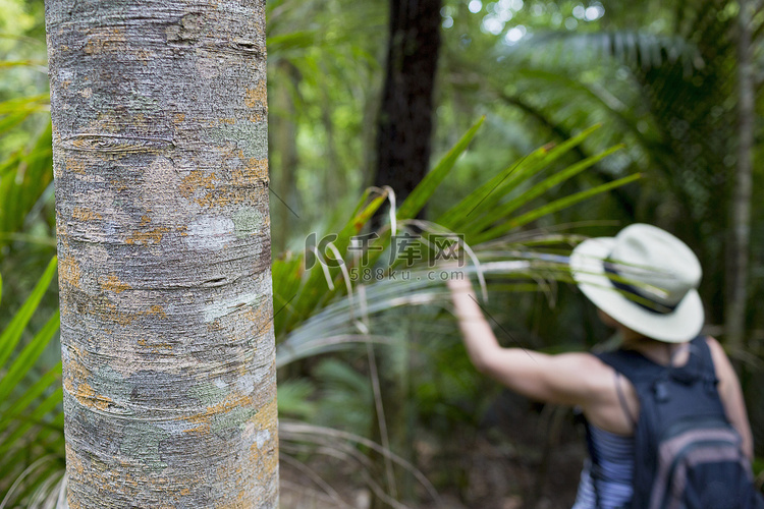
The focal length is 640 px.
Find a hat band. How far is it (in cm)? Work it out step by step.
Position in the image: (638, 293)
Edge pixels: (603, 265), (667, 314)
Size in the image = sqrt((667 - 603)^2 + (314 - 265)^2) = 81 px
Physical size: about 16.9 cm
Depth = focal length * physical size / size in the image = 640 * 16.9 / 81 = 133.5 cm
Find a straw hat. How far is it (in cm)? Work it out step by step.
Position in the image: (643, 281)
Edge pixels: (580, 243), (703, 319)
Size in the image = sqrt((703 - 580)^2 + (319 - 243)^2) = 145 px
Physical size: about 31.1 cm
Depth = focal length * physical size / size in the image = 640 * 31.1 / 145 = 137.3 cm
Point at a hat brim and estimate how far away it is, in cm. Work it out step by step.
Position in the image: (626, 306)
Edge pixels: (570, 259), (694, 337)
Size in the image = sqrt((694 - 570)^2 + (337 - 259)^2) = 146 px
Physical size: about 31.9 cm
Depth = focal length * physical size / size in the image = 640 * 31.9 / 146 = 139.8 cm
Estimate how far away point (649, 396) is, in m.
1.315
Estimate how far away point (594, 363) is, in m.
1.407
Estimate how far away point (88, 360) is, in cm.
67.9
